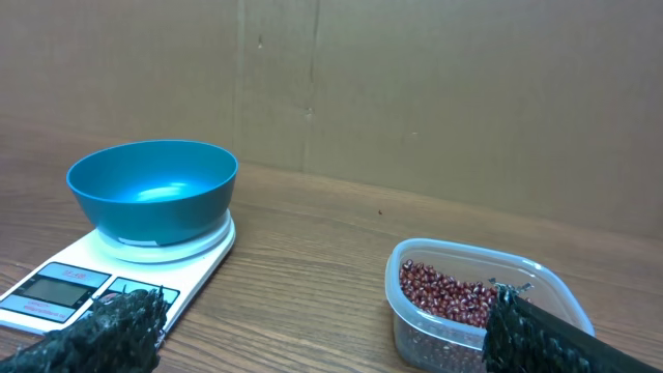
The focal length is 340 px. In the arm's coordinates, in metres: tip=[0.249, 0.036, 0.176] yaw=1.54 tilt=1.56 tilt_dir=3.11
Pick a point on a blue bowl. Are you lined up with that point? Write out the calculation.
Blue bowl: at (152, 185)
Going straight down, the gripper lands: below the picture
Offset right in the picture: about -0.214 m
Offset up in the picture: about 0.315 m
Picture right, in the arm's axes = (cos(yaw), sin(yaw)) = (cos(1.54), sin(1.54)) = (0.031, 1.000)
Picture up, in the arm's axes = (-sin(yaw), cos(yaw)) = (-1.000, 0.031)
Move = offset right * picture right + offset up * picture up = -0.214 * (0.031, 1.000) + 0.315 * (-1.000, 0.031) = (-0.322, -0.204) m
Target = tip + move = (0.249, 0.036) + (-0.322, -0.204) = (-0.073, -0.168) m
Distance to move = sqrt((-0.322)^2 + (-0.204)^2) = 0.381 m
Lined up (within 0.02 m)? 0.381 >= 0.02, so no
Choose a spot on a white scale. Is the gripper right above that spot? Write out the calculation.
White scale: at (99, 268)
Going straight down, the gripper lands: below the picture
Offset right in the picture: about -0.208 m
Offset up in the picture: about 0.187 m
Picture right, in the arm's axes = (cos(yaw), sin(yaw)) = (cos(1.54), sin(1.54)) = (0.031, 1.000)
Picture up, in the arm's axes = (-sin(yaw), cos(yaw)) = (-1.000, 0.031)
Move = offset right * picture right + offset up * picture up = -0.208 * (0.031, 1.000) + 0.187 * (-1.000, 0.031) = (-0.193, -0.202) m
Target = tip + move = (0.249, 0.036) + (-0.193, -0.202) = (0.056, -0.166) m
Distance to move = sqrt((-0.193)^2 + (-0.202)^2) = 0.279 m
Lined up (within 0.02 m)? 0.279 >= 0.02, so no
